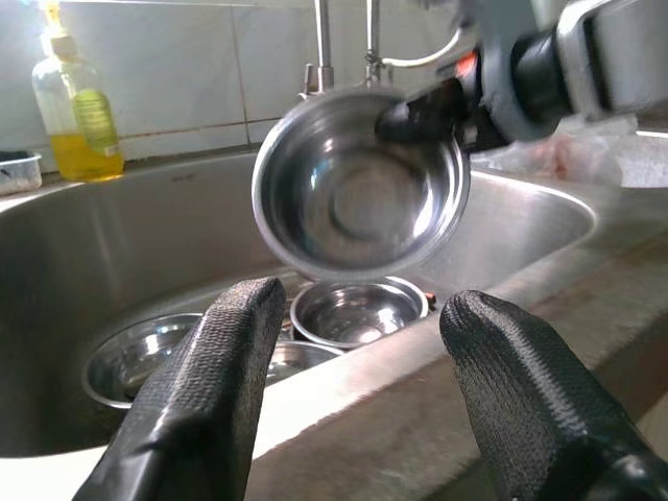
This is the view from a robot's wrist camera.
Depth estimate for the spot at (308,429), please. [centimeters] 13.1 centimetres
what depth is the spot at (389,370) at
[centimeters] 15.5 centimetres
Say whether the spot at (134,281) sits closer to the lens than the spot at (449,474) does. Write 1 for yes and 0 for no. 0
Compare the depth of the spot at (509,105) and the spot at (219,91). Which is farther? the spot at (219,91)
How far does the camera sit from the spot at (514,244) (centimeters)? 41.4 centimetres
